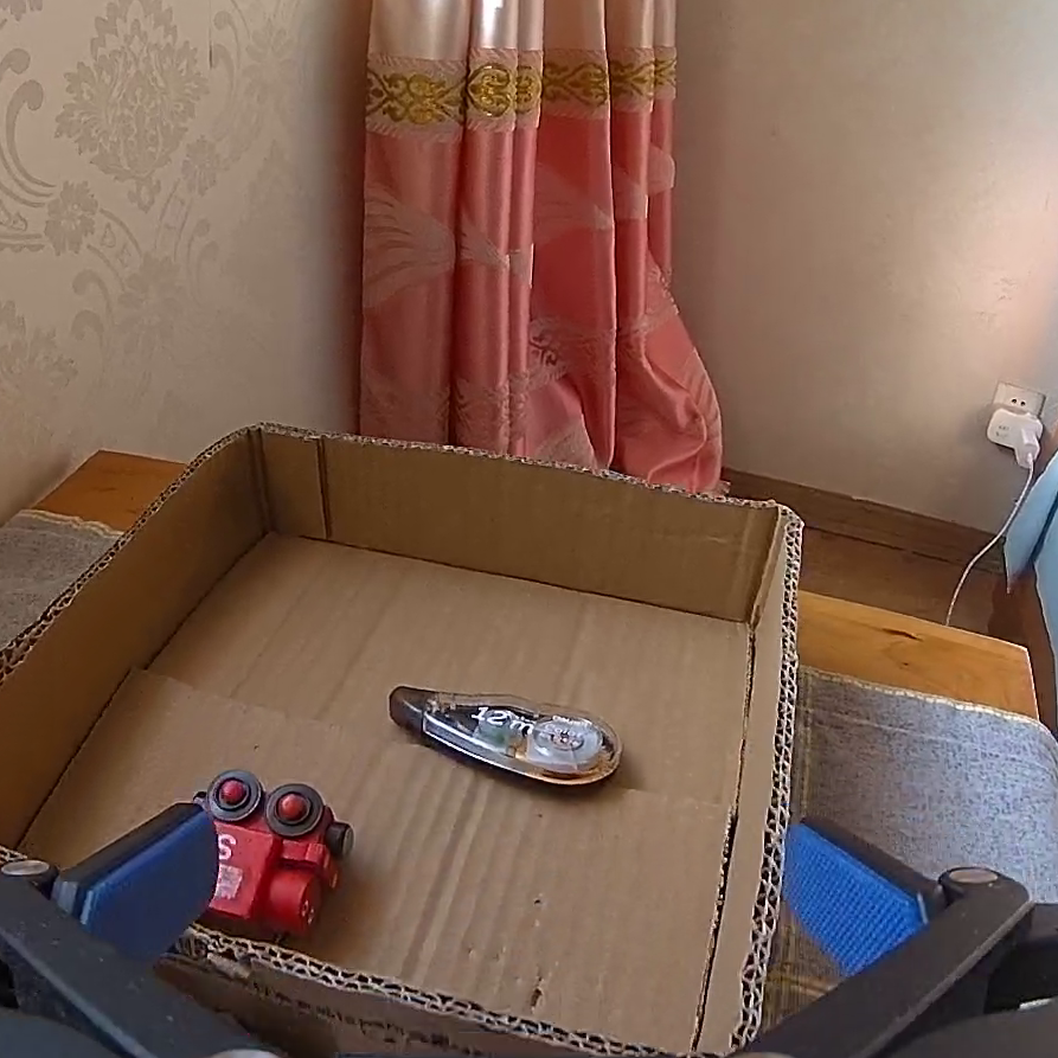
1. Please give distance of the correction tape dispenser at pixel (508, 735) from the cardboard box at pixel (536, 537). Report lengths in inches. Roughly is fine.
about 5 inches
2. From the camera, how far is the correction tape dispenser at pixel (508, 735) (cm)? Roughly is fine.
about 31 centimeters
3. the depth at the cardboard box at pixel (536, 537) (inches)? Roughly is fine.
about 16 inches
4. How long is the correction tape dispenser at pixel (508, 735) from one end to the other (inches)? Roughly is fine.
about 3 inches
